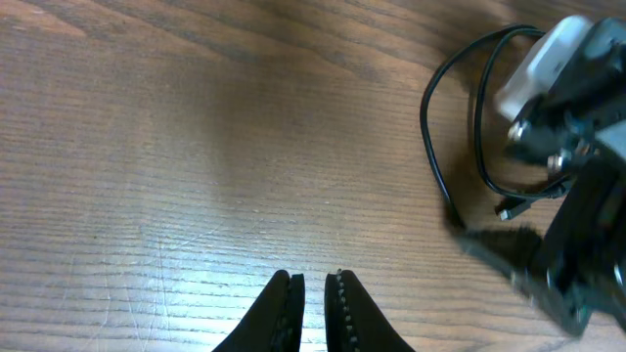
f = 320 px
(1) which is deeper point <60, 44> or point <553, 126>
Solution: point <60, 44>
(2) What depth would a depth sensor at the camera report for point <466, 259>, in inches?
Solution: 9.1
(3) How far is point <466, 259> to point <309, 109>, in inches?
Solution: 6.2
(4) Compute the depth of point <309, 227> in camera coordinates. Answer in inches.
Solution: 8.1
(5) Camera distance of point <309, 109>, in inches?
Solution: 8.0
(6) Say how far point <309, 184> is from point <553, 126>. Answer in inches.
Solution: 5.1
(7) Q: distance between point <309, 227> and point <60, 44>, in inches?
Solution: 6.9
